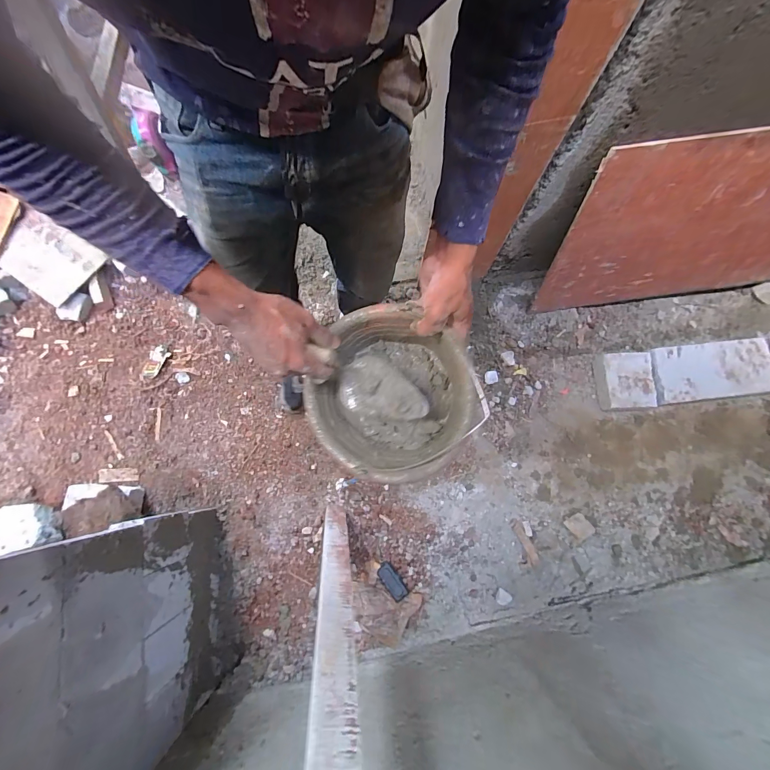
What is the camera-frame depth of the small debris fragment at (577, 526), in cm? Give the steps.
Opposite edges: (570, 515), (589, 537)
Actual size across the line of sight: about 9.2 cm
Size in the image = sqrt((589 - 570)^2 + (537 - 515)^2) = 29 px
Focal length: about 340 px
Distance from the camera = focal length * actual size / size in the image = 340 * 9.2 / 29 = 107.9 cm
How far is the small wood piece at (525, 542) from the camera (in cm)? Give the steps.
Opposite edges: (515, 519), (535, 565)
Actual size across the line of sight: about 15.8 cm
Size in the image = sqrt((535 - 515)^2 + (565 - 519)^2) = 50 px
Distance from the camera = focal length * actual size / size in the image = 340 * 15.8 / 50 = 107.4 cm
